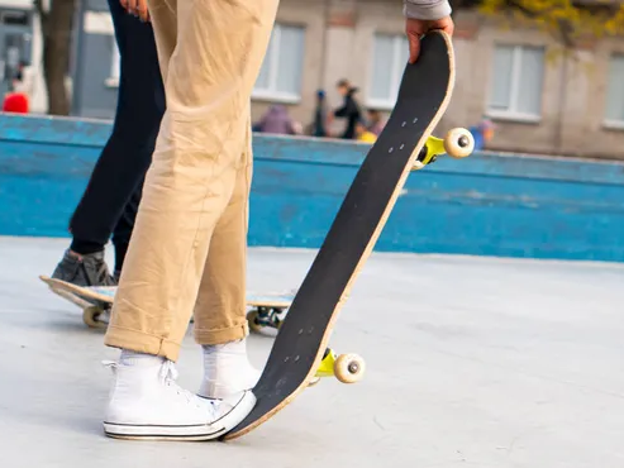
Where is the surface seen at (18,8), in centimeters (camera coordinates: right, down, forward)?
(-791, -609, 3546)

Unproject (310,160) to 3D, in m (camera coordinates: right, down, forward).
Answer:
(-0.01, -0.44, 7.87)

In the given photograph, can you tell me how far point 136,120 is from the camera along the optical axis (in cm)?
390

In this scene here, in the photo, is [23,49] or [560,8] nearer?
[560,8]

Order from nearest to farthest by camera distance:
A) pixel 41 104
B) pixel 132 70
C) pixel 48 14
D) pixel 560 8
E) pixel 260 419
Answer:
1. pixel 260 419
2. pixel 132 70
3. pixel 48 14
4. pixel 560 8
5. pixel 41 104

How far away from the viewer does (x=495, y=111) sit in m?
31.0

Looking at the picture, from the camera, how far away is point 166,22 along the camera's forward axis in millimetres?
2698

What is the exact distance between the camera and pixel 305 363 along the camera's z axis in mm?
2586

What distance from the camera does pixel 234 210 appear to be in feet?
9.04

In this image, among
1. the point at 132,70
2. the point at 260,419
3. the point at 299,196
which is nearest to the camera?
the point at 260,419

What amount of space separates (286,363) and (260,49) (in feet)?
2.08

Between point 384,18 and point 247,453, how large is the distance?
28.1m

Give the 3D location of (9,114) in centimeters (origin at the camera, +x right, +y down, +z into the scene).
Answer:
(-167, -66, 726)

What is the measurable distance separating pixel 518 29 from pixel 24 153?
24729 millimetres

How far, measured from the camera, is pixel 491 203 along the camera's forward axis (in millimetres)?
8250

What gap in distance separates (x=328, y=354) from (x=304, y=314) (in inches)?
4.8

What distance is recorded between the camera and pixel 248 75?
255 centimetres

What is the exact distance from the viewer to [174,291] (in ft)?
8.31

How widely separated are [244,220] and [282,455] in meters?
0.53

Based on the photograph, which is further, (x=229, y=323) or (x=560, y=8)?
(x=560, y=8)

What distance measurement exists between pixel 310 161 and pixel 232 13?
212 inches

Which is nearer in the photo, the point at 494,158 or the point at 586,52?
the point at 494,158

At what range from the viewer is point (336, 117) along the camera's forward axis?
68.5ft
